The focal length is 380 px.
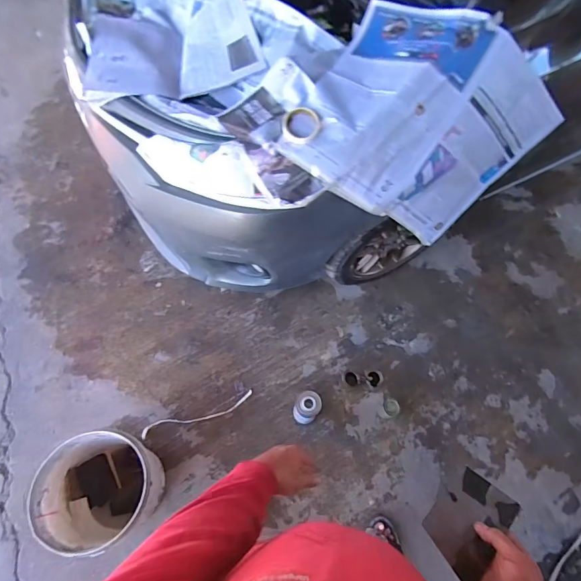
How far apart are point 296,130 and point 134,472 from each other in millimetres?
1187

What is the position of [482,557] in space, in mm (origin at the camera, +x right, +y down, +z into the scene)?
(267, 370, 519)

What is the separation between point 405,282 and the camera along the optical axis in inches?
65.23

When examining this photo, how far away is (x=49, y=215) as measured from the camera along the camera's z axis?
1715 mm

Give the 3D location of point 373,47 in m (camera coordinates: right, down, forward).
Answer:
(0.219, -0.642, 0.998)

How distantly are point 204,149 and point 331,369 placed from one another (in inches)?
36.45

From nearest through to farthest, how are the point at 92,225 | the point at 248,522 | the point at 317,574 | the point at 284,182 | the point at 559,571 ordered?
1. the point at 317,574
2. the point at 248,522
3. the point at 284,182
4. the point at 559,571
5. the point at 92,225

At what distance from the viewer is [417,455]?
1358mm

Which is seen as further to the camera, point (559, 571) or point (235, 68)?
point (559, 571)

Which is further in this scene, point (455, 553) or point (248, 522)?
point (455, 553)

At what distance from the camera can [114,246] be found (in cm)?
166.0

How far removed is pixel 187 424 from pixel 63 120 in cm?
172.2

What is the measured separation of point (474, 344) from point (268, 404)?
0.849 meters

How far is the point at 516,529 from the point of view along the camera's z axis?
129.6cm

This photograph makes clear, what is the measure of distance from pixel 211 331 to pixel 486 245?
1.309 metres

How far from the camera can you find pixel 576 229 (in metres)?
1.822

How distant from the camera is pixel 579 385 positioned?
4.853 ft

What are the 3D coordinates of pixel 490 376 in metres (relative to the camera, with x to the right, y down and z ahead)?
(0.790, 0.341, 1.481)

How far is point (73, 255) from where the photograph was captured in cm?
161.2

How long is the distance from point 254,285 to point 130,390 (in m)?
0.605

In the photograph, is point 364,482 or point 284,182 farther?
point 364,482

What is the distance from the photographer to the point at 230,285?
4.528 feet

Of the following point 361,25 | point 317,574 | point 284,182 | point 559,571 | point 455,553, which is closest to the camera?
point 317,574
